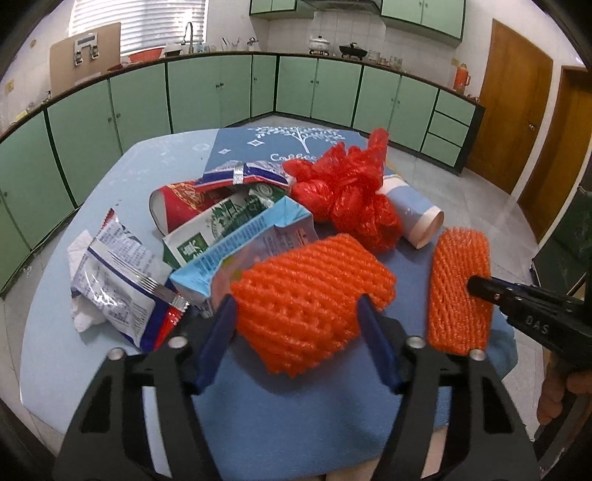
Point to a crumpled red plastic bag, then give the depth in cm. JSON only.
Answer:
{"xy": [348, 200], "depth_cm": 18.5}

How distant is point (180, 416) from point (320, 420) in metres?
0.109

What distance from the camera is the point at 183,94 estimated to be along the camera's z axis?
125.1cm

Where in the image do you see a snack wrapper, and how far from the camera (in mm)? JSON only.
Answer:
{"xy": [118, 281], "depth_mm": 118}

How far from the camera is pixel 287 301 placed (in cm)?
10.8

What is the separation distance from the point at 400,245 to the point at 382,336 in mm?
177

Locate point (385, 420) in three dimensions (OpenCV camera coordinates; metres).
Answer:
(0.060, 0.121, 0.111)

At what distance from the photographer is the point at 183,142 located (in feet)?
1.275

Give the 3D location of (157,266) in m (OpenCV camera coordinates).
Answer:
(-0.096, 0.016, 0.134)

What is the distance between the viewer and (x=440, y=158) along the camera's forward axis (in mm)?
1764

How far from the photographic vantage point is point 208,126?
5.381 feet

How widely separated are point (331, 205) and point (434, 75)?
2693mm

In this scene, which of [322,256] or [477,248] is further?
[477,248]

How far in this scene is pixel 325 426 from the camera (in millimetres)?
108

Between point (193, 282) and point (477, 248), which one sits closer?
point (193, 282)

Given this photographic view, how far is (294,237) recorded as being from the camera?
175 mm

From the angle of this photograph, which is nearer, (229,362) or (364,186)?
(229,362)

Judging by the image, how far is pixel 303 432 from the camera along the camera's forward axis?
10.5 cm

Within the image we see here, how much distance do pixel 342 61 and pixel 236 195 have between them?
2261 millimetres
